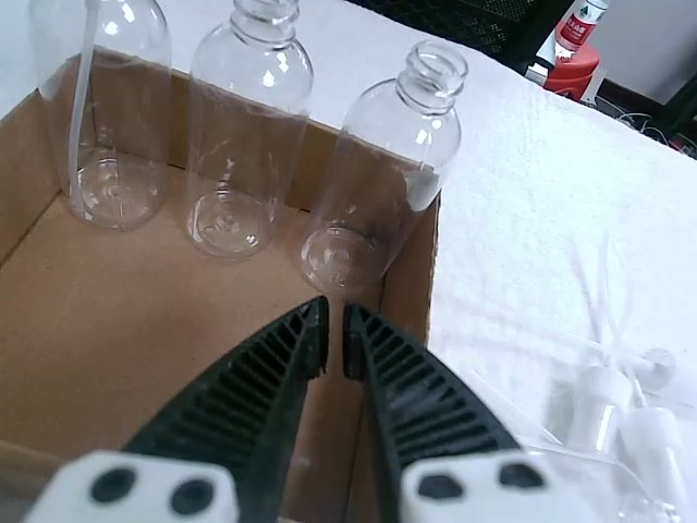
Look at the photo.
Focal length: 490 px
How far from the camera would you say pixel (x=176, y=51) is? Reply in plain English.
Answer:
In this image, the depth of pixel (x=176, y=51) is roughly 12.6 inches.
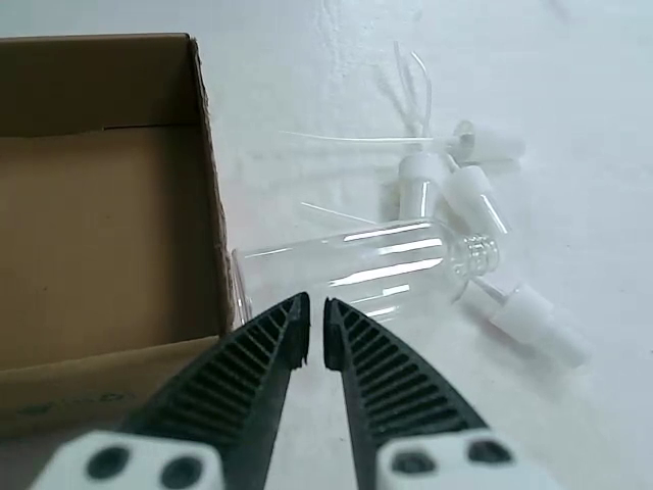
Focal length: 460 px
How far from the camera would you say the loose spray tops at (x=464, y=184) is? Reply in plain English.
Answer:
In this image, the depth of the loose spray tops at (x=464, y=184) is roughly 9.6 inches.
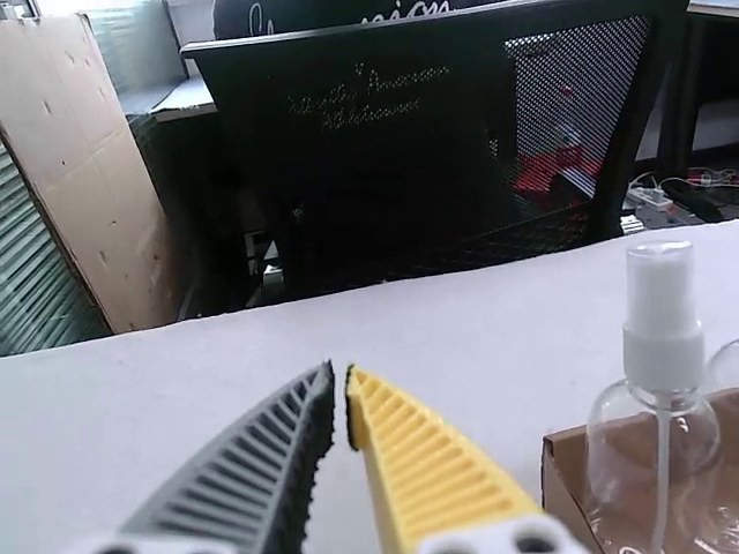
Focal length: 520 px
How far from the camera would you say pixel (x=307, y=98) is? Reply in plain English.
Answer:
In this image, the depth of pixel (x=307, y=98) is roughly 19.1 inches.
